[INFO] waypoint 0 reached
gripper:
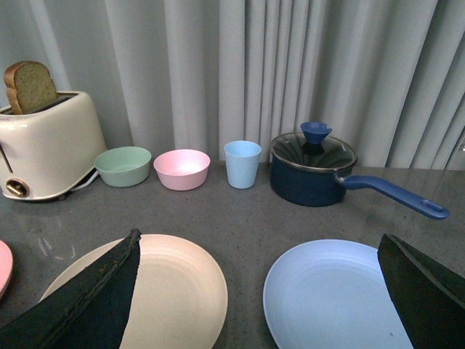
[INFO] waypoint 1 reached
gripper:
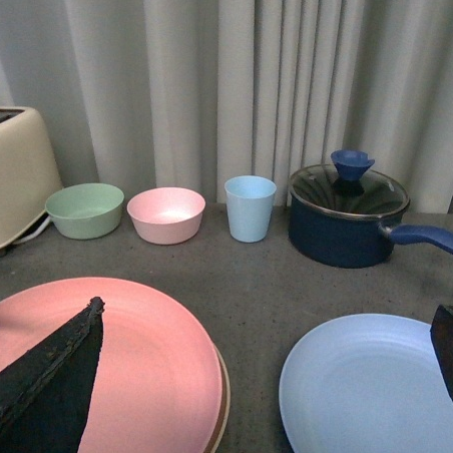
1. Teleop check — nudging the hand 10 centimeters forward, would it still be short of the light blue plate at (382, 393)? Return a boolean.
True
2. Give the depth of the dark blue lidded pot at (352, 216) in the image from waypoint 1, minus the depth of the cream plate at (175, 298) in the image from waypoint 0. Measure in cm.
13.5 centimeters.
